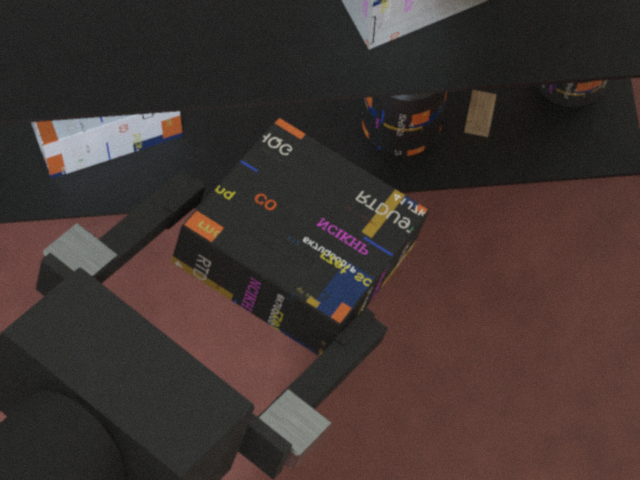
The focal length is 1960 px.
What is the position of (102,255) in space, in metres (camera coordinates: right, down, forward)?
(-0.089, 0.006, 0.803)

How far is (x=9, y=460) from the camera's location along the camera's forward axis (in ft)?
2.344

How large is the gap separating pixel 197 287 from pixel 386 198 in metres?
0.825

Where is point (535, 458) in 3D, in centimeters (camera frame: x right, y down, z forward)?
(17.6, 17.9, 160.6)

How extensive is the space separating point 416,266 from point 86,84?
1.100 ft

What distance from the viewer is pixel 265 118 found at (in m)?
1.719

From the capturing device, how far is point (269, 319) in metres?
0.823

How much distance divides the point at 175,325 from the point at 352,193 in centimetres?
81.8

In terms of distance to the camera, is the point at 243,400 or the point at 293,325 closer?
the point at 243,400

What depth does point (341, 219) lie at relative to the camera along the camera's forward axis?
32.85 inches

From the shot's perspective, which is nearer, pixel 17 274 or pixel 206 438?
pixel 206 438

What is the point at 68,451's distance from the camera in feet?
2.373

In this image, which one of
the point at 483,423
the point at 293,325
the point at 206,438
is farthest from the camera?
the point at 483,423

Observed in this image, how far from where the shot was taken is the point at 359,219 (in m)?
0.837

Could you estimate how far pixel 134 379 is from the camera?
748 millimetres

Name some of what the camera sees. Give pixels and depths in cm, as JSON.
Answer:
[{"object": "box", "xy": [299, 236], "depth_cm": 82.4}]

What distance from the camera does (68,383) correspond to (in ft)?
2.427
